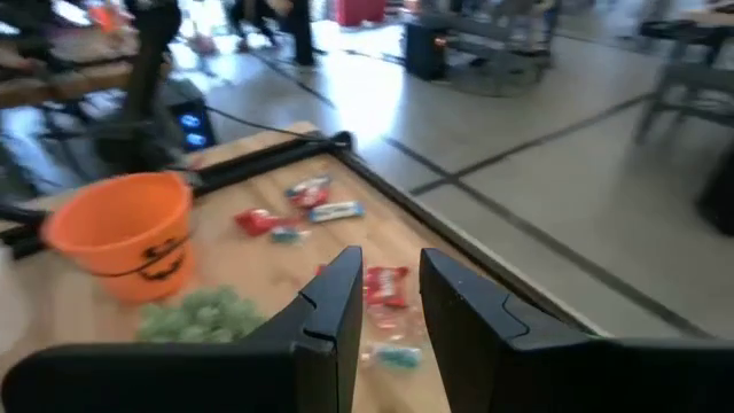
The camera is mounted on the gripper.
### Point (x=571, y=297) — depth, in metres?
1.575 m

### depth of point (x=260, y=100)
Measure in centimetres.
305.1 cm

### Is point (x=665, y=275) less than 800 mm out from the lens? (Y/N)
N

